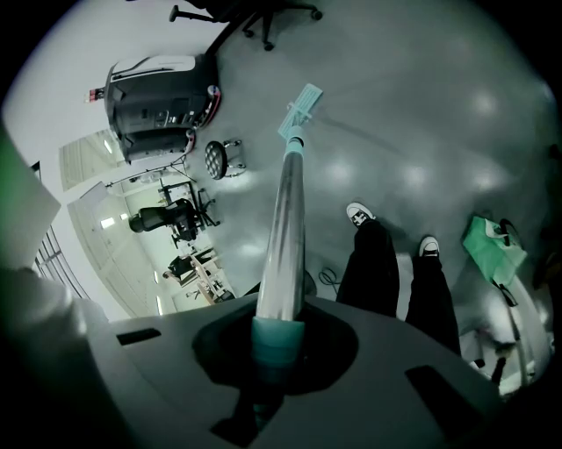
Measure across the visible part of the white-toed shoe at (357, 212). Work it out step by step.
True size: about 11.5 cm
Edges: (349, 203), (364, 220)
Size in the image = sqrt((364 - 349)^2 + (220 - 203)^2) = 23 px
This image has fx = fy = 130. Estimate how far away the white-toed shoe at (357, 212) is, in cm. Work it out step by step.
Depth = focal length * true size / size in the image = 130 * 11.5 / 23 = 65.0 cm
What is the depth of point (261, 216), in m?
1.253
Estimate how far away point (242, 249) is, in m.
1.824
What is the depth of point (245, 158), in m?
1.084
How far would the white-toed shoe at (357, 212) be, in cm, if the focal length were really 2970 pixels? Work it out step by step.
Depth = focal length * true size / size in the image = 2970 * 11.5 / 23 = 1485.0 cm
